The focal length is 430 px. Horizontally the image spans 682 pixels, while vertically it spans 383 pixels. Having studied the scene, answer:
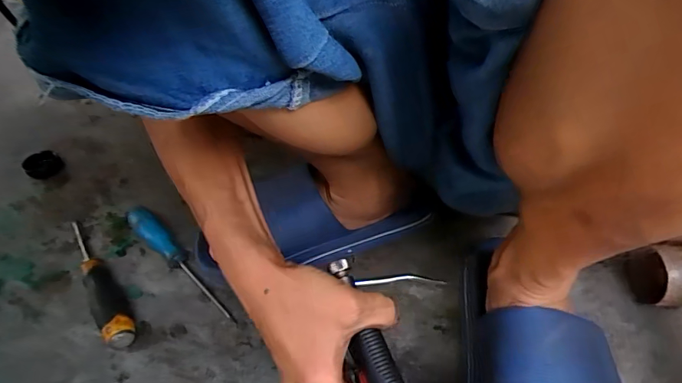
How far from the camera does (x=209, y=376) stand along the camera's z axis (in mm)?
393

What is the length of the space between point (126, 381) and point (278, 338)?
0.600ft

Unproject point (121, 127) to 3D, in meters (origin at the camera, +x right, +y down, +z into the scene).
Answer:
(-0.348, -0.101, 0.685)

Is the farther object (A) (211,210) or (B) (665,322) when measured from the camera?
(B) (665,322)

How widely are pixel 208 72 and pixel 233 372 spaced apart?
30.3 cm

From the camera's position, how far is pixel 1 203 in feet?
1.742

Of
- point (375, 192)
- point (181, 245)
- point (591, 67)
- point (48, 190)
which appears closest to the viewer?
point (591, 67)

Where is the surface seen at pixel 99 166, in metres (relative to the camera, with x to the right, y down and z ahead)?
(-0.328, -0.034, 0.587)

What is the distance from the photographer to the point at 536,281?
12.43 inches

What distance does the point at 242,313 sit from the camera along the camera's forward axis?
1.434 ft

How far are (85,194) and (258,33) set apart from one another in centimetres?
48.1

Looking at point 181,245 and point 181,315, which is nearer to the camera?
point 181,315

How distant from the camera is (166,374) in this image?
1.275 ft

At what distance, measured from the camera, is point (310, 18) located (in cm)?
17.2

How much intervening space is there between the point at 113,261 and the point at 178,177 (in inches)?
7.94

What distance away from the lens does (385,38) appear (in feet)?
0.731

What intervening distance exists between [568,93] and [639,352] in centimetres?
38.0

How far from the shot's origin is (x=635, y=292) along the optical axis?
0.459m

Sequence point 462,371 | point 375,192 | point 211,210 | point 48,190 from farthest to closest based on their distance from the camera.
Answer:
point 48,190 → point 375,192 → point 462,371 → point 211,210

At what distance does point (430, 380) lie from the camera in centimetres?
40.5

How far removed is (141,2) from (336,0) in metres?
0.077

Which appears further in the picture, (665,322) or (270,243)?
(665,322)

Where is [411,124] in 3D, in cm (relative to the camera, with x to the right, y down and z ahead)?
(5.1, -4.9, 31.6)
